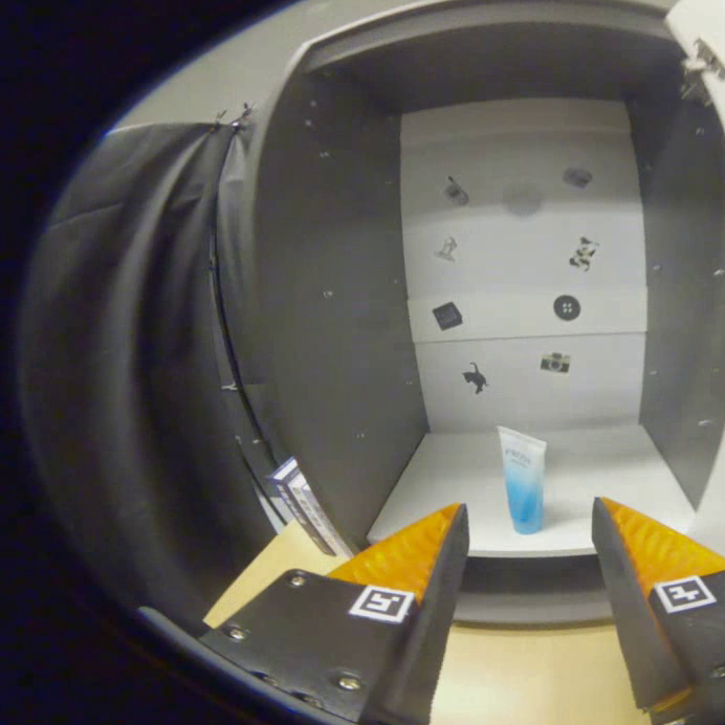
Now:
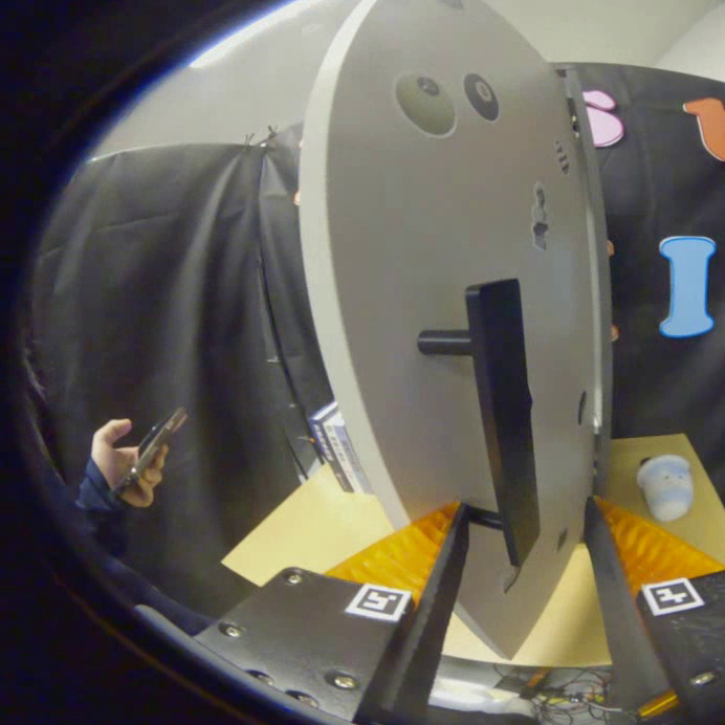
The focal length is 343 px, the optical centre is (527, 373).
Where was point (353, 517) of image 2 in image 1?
hidden
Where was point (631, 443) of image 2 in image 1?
hidden
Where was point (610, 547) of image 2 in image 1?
on the gripper
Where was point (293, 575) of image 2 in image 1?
on the gripper
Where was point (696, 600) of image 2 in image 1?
on the gripper
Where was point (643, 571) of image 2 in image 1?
on the gripper
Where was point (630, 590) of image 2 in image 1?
on the gripper
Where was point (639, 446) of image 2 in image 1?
hidden
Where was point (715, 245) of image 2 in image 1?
out of view
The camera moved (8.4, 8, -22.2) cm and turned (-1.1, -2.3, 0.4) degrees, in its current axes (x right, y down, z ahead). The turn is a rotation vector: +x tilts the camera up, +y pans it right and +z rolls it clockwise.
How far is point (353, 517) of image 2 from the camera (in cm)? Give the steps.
In image 1: hidden, so can't triangulate
Depth by eye: about 71.2 cm
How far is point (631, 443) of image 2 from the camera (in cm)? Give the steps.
In image 1: hidden, so can't triangulate
Depth by eye: about 96.4 cm
